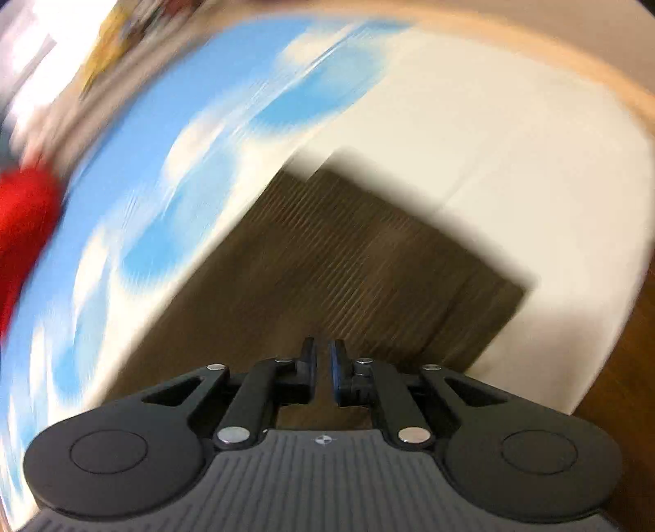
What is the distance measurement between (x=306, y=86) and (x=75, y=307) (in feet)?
1.914

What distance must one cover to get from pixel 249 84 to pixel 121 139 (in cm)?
48.1

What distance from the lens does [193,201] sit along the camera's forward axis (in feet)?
1.326

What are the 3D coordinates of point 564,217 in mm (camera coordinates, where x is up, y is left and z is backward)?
(55, -221, -213)

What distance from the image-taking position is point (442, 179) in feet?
0.901

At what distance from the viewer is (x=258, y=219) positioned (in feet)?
1.095

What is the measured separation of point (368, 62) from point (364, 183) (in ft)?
0.832

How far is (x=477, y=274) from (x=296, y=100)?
14.40 inches

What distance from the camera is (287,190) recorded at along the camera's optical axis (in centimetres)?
33.6

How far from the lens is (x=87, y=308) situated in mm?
422

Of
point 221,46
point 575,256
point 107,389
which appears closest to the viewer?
point 575,256

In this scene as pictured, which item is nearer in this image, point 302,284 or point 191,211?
point 302,284

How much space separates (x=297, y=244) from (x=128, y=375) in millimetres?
279

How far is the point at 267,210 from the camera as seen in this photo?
1.097ft

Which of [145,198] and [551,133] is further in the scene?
[145,198]

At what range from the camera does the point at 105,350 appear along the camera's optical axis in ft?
1.194

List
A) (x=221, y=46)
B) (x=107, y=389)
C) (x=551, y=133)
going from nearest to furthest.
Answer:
(x=551, y=133) → (x=107, y=389) → (x=221, y=46)

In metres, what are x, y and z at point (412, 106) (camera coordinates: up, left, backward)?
(0.211, -0.109, -0.324)

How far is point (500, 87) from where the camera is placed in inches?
11.24

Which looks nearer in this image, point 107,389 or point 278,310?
point 278,310

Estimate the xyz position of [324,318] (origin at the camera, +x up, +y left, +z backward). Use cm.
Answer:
(-3.6, 0.0, -26.3)

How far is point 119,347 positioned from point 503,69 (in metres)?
0.657

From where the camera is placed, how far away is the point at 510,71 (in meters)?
0.284
